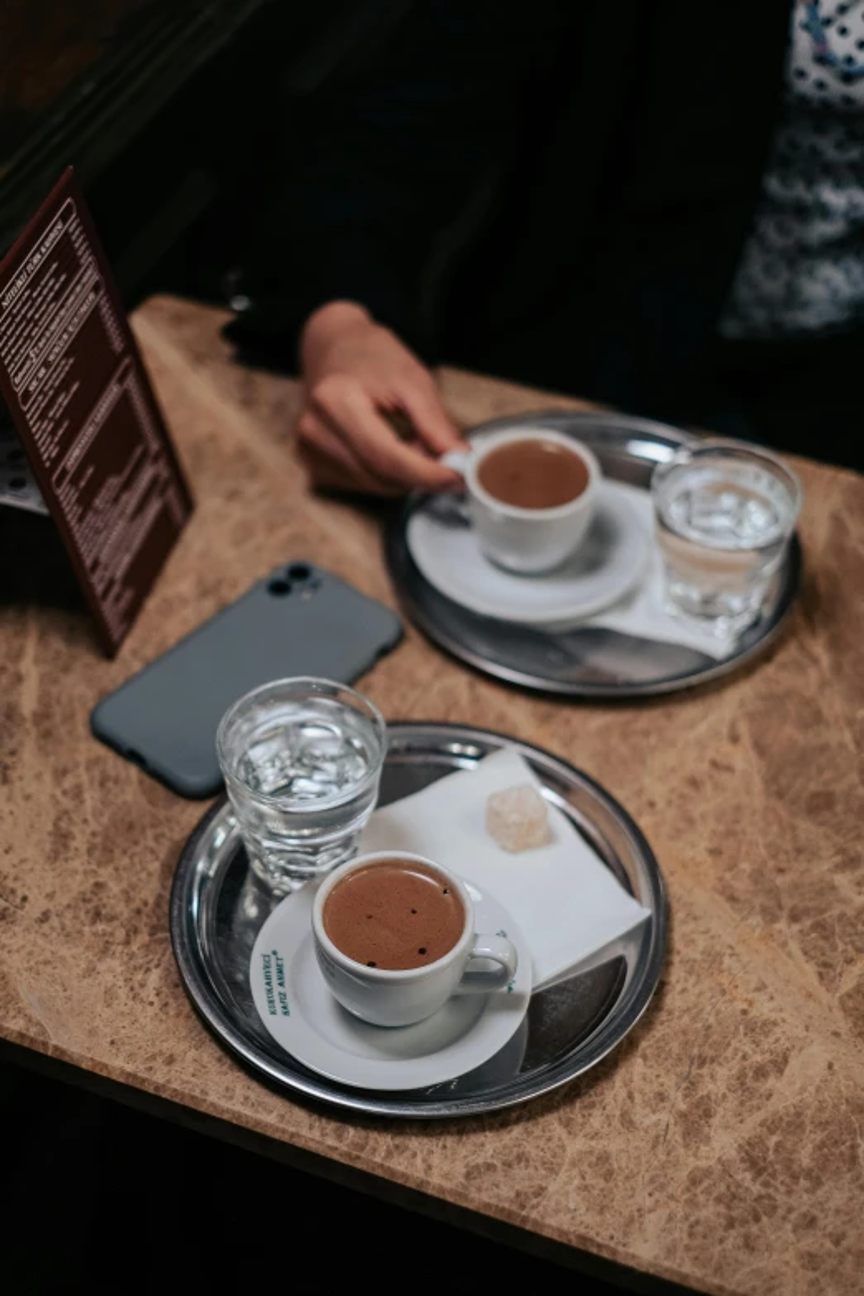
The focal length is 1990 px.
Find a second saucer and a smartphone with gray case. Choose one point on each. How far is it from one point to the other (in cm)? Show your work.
Second saucer: at (376, 1045), depth ≈ 80.4 cm
Smartphone with gray case: at (239, 666), depth ≈ 96.7 cm
Gap in the image plane ≈ 16.8 cm
Depth gap = 96.7 - 80.4 = 16.3 cm
Total distance = sqrt(gap in the image plane^2 + depth gap^2) = sqrt(16.8^2 + 16.3^2) = 23.4 cm
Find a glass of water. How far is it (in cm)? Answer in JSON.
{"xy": [302, 775], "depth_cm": 90.4}
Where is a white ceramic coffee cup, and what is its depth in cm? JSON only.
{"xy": [411, 982], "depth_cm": 77.3}
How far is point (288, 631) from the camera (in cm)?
98.9
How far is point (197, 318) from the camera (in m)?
1.198
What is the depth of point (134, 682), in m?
0.956
